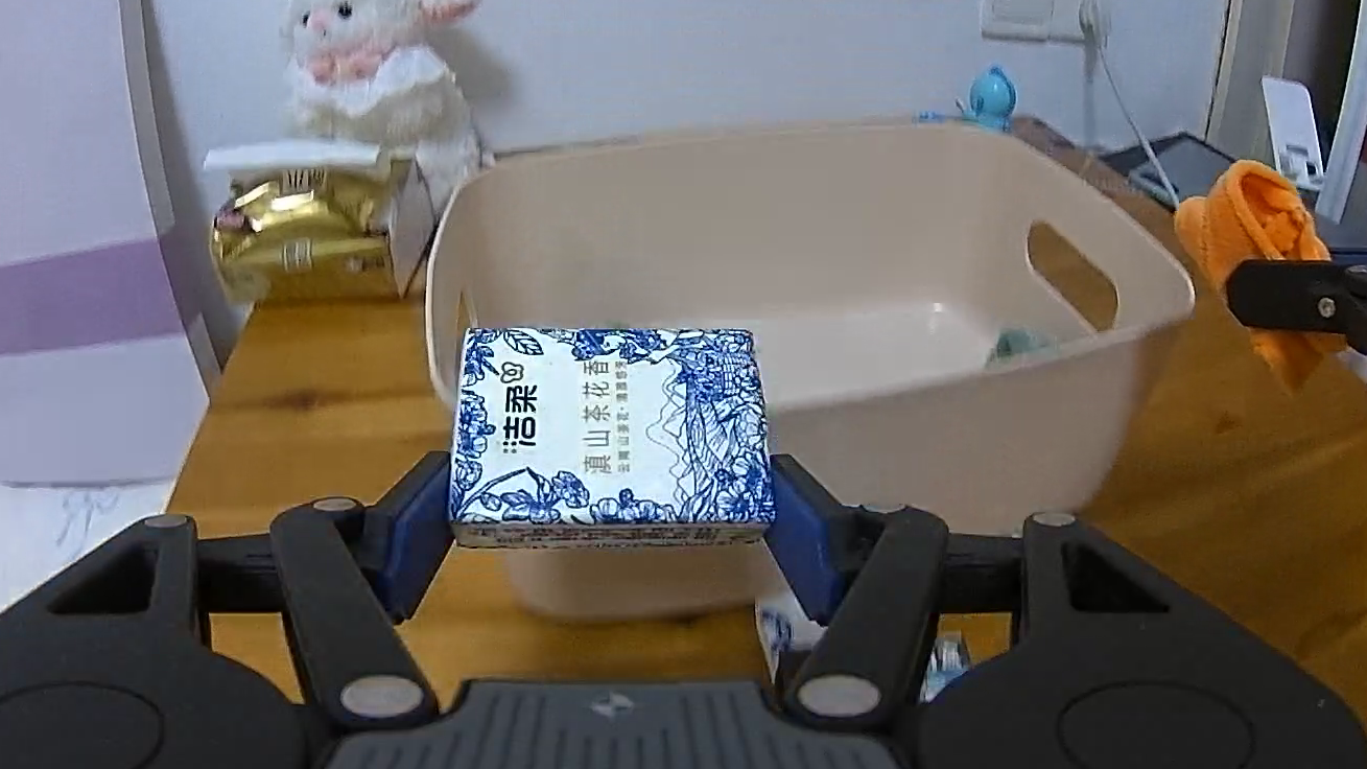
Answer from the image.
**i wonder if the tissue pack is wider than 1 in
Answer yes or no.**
Yes

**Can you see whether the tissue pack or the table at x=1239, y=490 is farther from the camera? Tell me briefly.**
The table is more distant.

